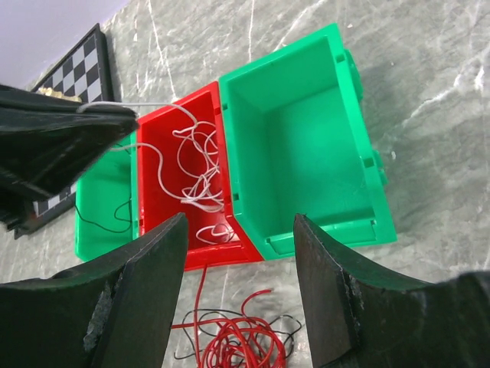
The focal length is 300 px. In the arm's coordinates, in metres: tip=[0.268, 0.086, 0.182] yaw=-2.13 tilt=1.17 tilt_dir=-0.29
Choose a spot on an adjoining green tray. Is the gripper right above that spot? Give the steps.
Adjoining green tray: at (302, 156)
Spot straight below the gripper: (341, 234)
Error right in the image ≈ -0.035 m
Error up in the image ≈ 0.082 m
Image right, in the arm's axes = (cos(yaw), sin(yaw)) = (cos(-2.13), sin(-2.13)) = (-0.531, -0.848)
Image up, in the arm's axes = (-sin(yaw), cos(yaw)) = (0.848, -0.531)
Move = error right · image right + error up · image up = -0.035 · (-0.531, -0.848) + 0.082 · (0.848, -0.531) = (0.088, -0.014) m
Goal = tip + move = (0.268, 0.086) + (0.088, -0.014) = (0.356, 0.072) m
Distance to move = √(0.088² + (-0.014)²) = 0.089 m
Lined up (within 0.02 m)? 0.089 ≥ 0.02, so no
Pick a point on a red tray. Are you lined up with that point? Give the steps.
Red tray: at (158, 206)
Spot straight below the gripper: (341, 234)
Error right in the image ≈ -0.184 m
Error up in the image ≈ 0.031 m
Image right, in the arm's axes = (cos(yaw), sin(yaw)) = (cos(-2.13), sin(-2.13)) = (-0.531, -0.848)
Image up, in the arm's axes = (-sin(yaw), cos(yaw)) = (0.848, -0.531)
Move = error right · image right + error up · image up = -0.184 · (-0.531, -0.848) + 0.031 · (0.848, -0.531) = (0.124, 0.140) m
Goal = tip + move = (0.268, 0.086) + (0.124, 0.140) = (0.392, 0.226) m
Distance to move = √(0.124² + 0.140²) = 0.187 m
Lined up (within 0.02 m)? 0.187 ≥ 0.02, so no
